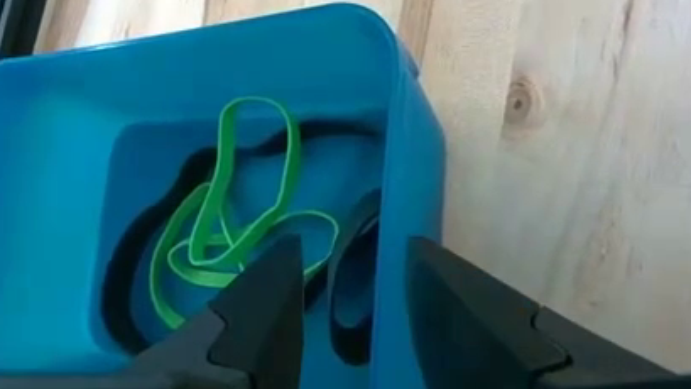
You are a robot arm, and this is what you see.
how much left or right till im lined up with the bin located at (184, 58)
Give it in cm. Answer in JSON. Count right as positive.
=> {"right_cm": -5.1}
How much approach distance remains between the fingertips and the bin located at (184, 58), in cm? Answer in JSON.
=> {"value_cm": 8.7}
